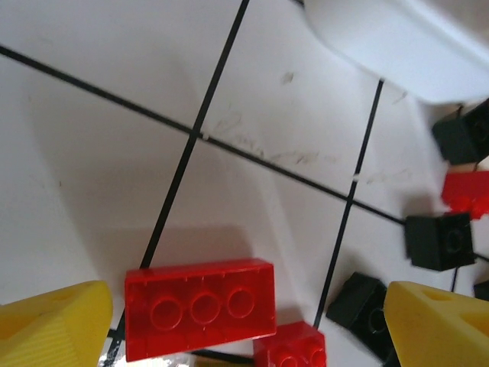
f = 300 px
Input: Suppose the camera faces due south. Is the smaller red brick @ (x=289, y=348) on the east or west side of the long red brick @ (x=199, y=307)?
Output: West
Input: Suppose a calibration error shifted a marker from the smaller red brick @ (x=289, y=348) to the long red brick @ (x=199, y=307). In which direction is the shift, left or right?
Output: Left
